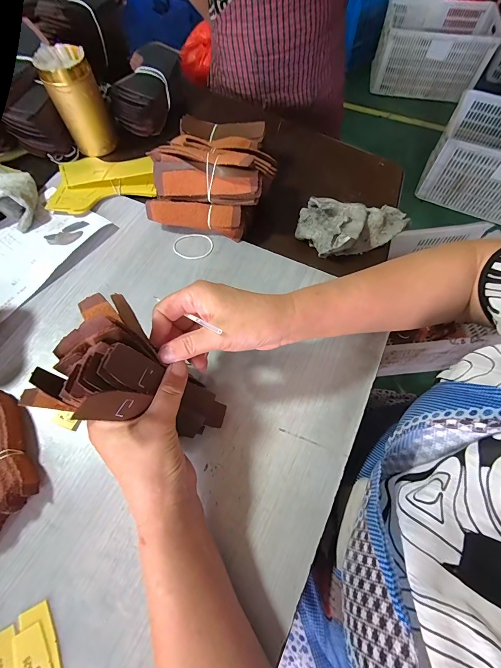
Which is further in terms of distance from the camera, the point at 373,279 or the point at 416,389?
the point at 416,389

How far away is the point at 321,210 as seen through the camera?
42.2 centimetres

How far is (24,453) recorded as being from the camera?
302 mm

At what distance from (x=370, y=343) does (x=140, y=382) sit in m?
0.259

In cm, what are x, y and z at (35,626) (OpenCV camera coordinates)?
(-17.9, 24.5, 25.3)

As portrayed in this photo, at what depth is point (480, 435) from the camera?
0.197 m

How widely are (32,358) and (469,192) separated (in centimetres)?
176.4

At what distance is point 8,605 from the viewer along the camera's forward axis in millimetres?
259

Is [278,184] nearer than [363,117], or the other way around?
[278,184]

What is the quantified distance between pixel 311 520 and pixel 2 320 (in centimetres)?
42.0

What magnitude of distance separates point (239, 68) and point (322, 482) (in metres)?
0.768

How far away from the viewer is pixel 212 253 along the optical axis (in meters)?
0.420

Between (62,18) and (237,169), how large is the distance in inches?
18.22

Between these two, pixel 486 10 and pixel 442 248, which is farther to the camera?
pixel 486 10

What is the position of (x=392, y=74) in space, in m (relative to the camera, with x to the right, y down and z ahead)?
(0.829, -1.511, 1.759)

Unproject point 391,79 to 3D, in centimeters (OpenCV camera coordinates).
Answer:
(83.6, -150.1, 178.7)

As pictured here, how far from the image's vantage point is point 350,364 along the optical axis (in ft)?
1.146

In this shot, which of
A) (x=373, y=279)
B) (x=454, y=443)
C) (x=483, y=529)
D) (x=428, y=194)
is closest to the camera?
(x=483, y=529)

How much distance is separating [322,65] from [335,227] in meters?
0.540

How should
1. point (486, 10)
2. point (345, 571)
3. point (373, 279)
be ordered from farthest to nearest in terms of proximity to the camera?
point (486, 10) → point (373, 279) → point (345, 571)

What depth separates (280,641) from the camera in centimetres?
25.1

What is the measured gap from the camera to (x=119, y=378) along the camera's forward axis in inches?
8.84

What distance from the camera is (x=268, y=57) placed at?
0.607m
